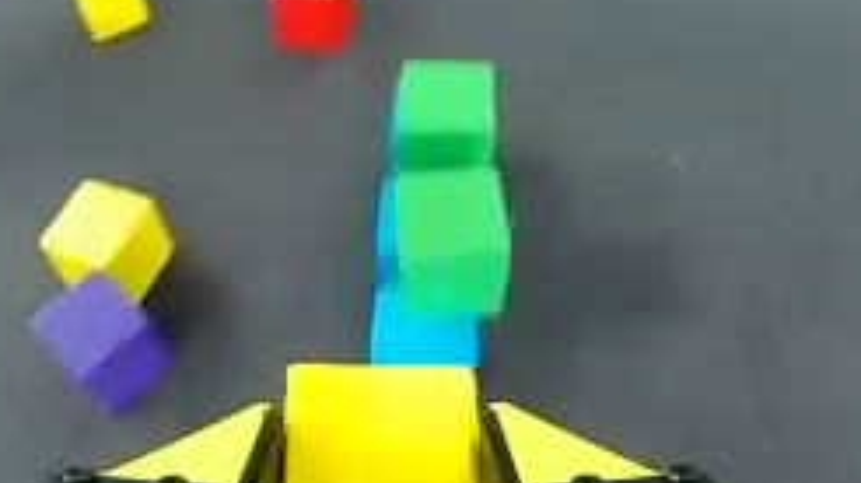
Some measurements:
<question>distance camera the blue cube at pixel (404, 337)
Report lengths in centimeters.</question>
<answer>It's about 20.5 centimeters away.</answer>
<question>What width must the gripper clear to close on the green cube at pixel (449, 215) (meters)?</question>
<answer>0.029 meters, roughly.</answer>
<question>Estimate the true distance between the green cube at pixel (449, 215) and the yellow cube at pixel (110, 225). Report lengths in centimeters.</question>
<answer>It comes to 11.8 centimeters.</answer>
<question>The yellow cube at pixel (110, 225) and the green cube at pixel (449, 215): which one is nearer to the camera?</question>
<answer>The closer one is the green cube.</answer>
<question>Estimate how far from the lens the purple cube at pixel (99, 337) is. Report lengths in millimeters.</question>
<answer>Around 205 millimeters.</answer>
